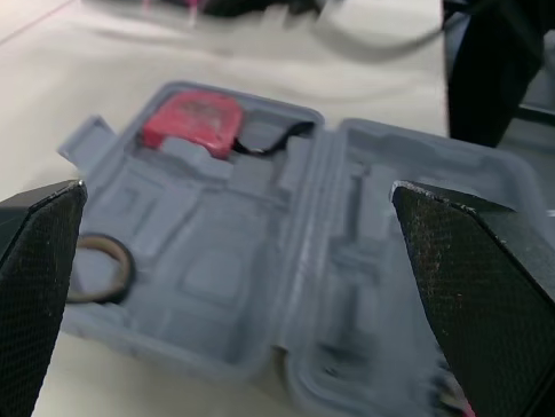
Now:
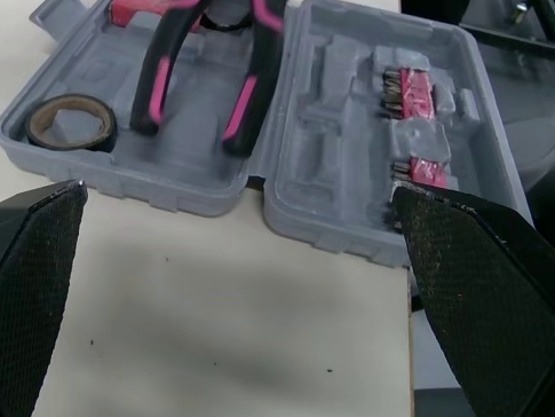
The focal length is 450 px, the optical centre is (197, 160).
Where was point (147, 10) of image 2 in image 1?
[177, 136]
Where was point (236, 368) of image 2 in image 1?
out of view
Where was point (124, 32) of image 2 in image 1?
[153, 158]
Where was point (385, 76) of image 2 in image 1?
hidden
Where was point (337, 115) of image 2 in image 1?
[374, 259]
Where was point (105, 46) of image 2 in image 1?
[133, 174]
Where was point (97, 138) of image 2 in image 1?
[113, 288]
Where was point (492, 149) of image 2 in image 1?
out of view
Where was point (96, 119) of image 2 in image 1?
[114, 263]
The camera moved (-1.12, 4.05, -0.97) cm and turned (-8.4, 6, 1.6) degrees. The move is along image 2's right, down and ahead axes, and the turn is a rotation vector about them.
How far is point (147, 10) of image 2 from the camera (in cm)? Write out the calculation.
Match in image 1: (177, 136)
Lens distortion: small
With the camera's turn undone = (177, 136) rotated by (8.4, -6, -1.6) degrees = (127, 69)
Parallax in y = 69 - 10 = 59 px
Pixels from centre = 69 - 160 = -91 px
Depth = (focal length * move down - pixels from centre * move ahead) / parallax = (450 * 4.05 - (-91) * (-0.97)) / 59 = (1822.5 - 88.27) / 59 = 1734.23 / 59 = 29.4 cm
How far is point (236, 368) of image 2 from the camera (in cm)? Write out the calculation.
Match in image 1: out of view, so can't triangulate
Depth: about 16.4 cm
